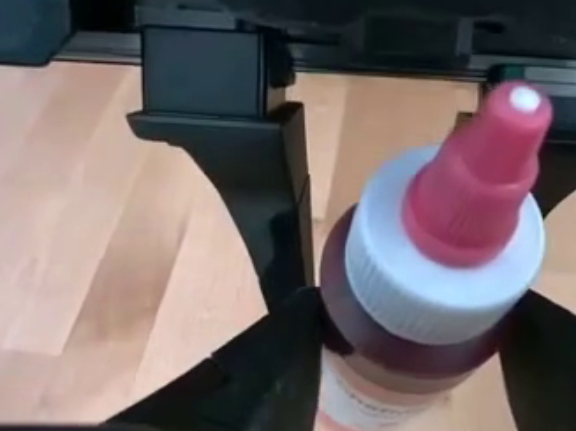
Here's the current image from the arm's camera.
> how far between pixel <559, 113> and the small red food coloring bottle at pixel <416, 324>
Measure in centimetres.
My estimate is 6.3 cm.
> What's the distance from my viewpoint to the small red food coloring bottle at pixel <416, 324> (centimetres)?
I'd estimate 8.4 cm.
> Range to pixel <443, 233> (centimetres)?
7.6 cm, roughly.
